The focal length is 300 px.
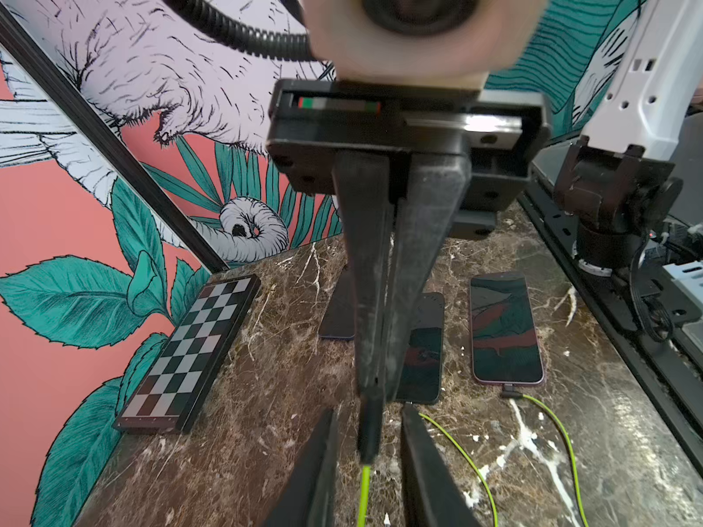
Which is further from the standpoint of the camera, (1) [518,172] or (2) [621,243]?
(2) [621,243]

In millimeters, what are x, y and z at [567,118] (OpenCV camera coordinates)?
(423, -265, 546)

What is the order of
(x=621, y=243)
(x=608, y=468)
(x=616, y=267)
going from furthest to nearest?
(x=616, y=267)
(x=621, y=243)
(x=608, y=468)

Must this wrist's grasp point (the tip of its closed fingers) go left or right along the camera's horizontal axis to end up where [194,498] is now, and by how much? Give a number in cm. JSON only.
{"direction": "left", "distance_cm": 19.8}

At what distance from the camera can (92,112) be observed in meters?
0.60

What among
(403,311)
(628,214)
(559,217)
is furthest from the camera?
(559,217)

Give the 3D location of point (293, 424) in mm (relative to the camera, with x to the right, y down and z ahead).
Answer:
(-74, 195, 396)

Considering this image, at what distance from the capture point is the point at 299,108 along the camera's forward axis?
0.339 feet

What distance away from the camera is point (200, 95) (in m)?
0.57

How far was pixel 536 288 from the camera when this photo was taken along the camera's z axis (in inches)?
14.93

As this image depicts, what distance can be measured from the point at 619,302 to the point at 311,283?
0.46 metres

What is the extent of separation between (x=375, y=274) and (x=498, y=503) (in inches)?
11.03

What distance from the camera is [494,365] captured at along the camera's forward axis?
1.081ft

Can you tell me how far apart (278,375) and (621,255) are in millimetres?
471

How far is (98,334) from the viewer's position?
0.56 metres

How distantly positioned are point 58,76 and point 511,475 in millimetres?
897

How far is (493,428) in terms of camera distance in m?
0.30

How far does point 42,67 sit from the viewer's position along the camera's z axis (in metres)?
0.55

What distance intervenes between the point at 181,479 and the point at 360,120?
495 mm

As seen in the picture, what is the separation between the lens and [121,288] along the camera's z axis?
0.61m

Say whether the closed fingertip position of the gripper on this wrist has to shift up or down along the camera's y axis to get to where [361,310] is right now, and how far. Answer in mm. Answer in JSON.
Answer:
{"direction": "up", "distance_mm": 33}

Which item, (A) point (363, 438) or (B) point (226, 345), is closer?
(A) point (363, 438)

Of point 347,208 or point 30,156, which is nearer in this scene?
point 347,208

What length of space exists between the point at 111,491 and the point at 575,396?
0.61 m

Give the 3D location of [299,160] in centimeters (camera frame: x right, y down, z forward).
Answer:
(-1.9, -3.6, 10.9)

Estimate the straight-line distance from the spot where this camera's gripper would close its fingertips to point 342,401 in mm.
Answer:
316

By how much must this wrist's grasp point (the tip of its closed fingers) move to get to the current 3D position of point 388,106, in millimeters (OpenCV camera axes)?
(7, -98, 4)
